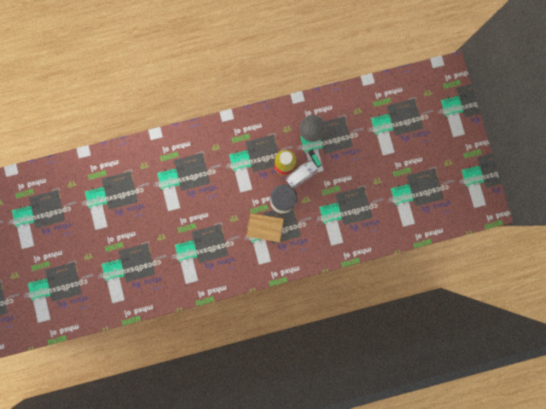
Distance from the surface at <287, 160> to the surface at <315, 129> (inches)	5.1
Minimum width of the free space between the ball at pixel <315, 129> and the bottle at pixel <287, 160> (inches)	2.3
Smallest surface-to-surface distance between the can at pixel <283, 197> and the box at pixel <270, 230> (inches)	0.6
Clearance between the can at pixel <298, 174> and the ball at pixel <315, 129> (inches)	2.1
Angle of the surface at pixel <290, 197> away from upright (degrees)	89
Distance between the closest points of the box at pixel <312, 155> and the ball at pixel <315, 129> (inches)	0.7
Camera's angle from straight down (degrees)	4
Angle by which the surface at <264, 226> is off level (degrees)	0
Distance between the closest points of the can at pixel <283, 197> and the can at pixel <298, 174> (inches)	0.3
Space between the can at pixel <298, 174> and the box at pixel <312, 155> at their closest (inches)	0.3
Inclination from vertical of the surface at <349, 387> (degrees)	0
